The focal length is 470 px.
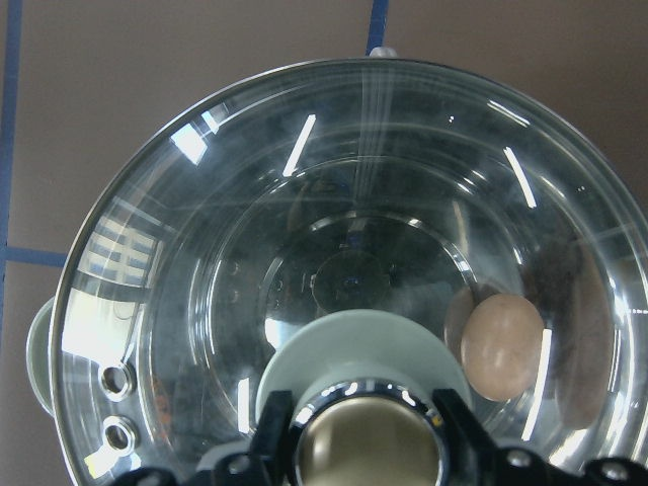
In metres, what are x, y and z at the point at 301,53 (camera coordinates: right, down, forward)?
(-0.019, -0.123, 0.307)

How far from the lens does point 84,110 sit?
0.314 metres

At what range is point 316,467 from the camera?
0.122 m

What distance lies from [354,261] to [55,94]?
0.764 ft

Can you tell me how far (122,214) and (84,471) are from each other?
0.101m

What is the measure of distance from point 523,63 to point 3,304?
1.287ft

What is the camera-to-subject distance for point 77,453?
0.180m

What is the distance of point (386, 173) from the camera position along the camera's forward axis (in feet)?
0.747

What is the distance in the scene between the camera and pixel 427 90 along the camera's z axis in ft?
0.606

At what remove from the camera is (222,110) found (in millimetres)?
182

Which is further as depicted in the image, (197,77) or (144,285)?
(197,77)

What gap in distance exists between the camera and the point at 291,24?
305 mm

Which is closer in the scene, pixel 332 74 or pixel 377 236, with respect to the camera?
pixel 332 74

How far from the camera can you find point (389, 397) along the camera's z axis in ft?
0.414

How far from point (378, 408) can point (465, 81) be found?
125 mm

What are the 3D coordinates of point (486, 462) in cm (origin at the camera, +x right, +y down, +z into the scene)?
(3.6, 5.1, 10.7)

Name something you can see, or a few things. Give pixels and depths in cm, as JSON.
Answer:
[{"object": "cream-gold knob", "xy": [367, 446], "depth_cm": 12.3}]

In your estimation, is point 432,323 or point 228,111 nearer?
point 228,111
